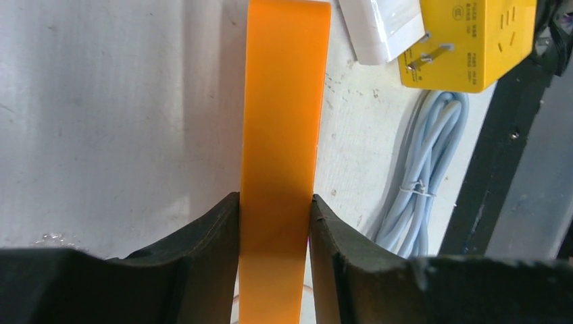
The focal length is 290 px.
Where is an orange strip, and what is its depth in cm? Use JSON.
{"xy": [289, 23], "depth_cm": 10.3}
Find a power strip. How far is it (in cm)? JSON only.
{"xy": [476, 43], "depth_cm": 16.4}
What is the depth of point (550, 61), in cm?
34.8
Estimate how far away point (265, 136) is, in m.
0.115
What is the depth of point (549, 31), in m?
0.322
